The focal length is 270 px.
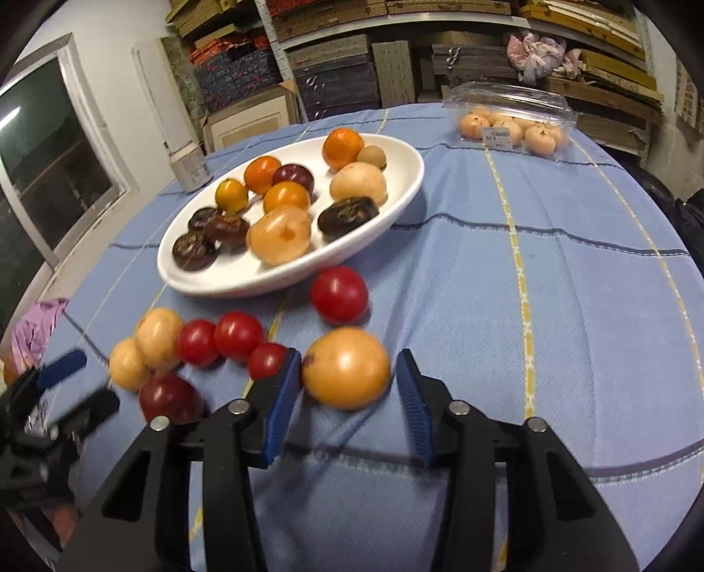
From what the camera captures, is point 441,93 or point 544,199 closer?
point 544,199

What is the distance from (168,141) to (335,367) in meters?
1.660

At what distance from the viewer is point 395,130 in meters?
0.363

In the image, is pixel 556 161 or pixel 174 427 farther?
pixel 556 161

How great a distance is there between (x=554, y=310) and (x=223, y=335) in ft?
0.625

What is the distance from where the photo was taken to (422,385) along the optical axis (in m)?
0.091

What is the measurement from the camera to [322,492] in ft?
0.317

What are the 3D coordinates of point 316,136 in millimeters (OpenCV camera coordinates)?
(-56, -273, 426)

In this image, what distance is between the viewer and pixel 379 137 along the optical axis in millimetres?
256

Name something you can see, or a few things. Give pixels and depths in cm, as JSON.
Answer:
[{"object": "blue checked tablecloth", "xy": [550, 308], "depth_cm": 12.5}]

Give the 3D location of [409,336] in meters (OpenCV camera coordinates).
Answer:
(0.033, 0.025, 0.140)

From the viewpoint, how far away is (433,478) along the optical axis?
9.1 cm

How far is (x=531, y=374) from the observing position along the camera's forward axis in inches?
4.22

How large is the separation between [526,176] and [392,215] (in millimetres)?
184

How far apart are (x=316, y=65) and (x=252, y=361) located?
4.556ft

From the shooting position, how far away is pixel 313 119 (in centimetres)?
119.7

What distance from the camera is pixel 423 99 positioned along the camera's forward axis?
3.284 feet

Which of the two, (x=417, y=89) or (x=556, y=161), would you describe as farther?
(x=417, y=89)
